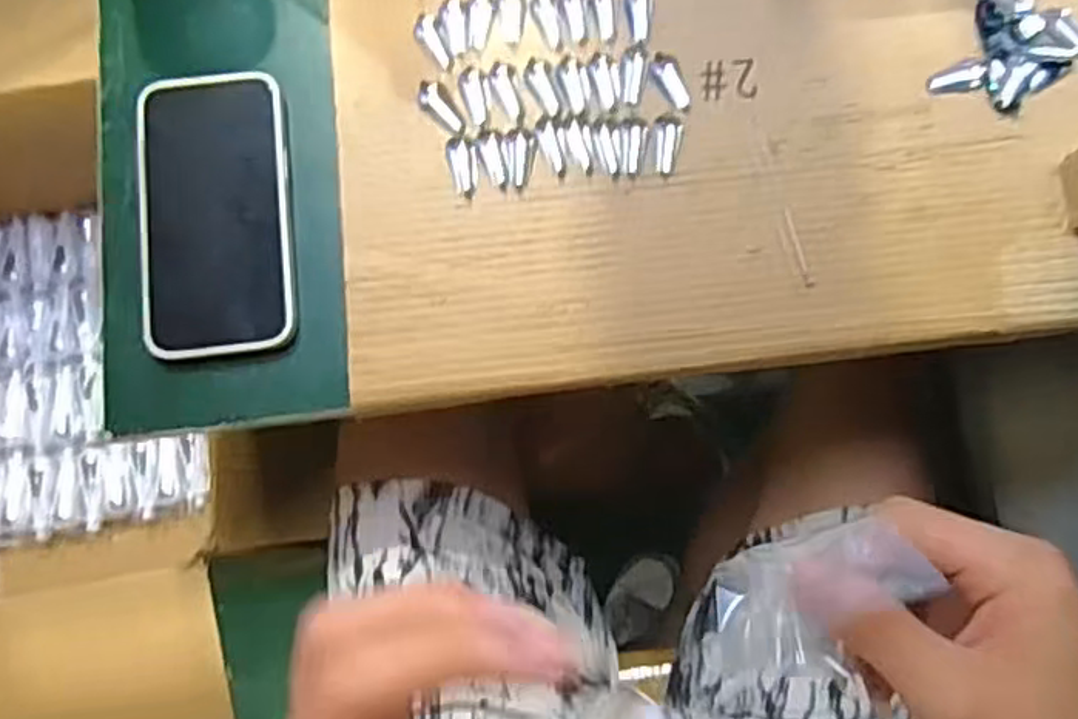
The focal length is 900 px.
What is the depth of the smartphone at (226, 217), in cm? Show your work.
Edges: (206, 76), (223, 361)
Physical size parallel to the image plane ≈ 16.4 cm
Size in the image = sqrt((223 - 206)^2 + (361 - 76)^2) = 286 px
Distance from the camera = focal length * physical size / size in the image = 900 * 16.4 / 286 = 51.6 cm
